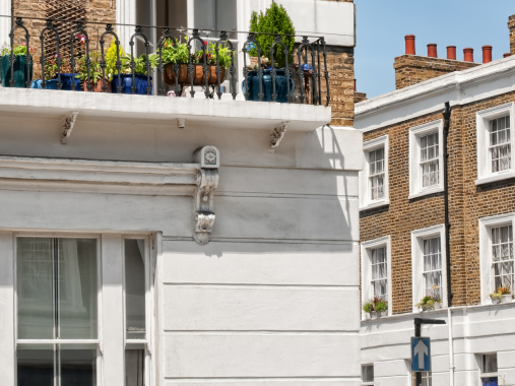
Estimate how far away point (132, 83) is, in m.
13.85
